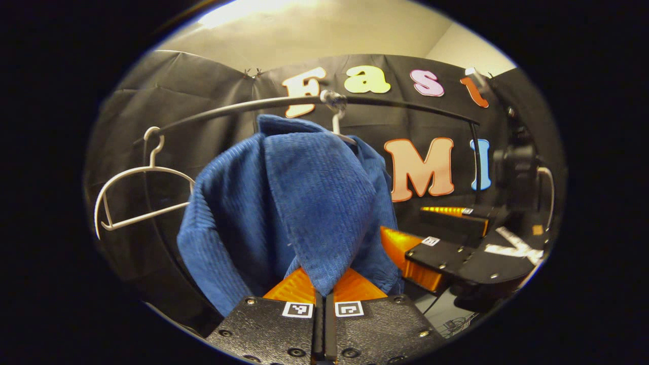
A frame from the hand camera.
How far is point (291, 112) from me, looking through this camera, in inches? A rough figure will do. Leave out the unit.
31
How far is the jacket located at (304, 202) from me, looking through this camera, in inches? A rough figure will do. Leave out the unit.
4
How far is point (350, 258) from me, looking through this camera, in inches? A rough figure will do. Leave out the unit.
4
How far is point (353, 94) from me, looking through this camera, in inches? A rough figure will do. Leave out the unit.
26
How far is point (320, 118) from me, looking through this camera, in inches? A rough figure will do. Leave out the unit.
28
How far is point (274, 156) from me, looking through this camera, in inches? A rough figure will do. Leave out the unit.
4
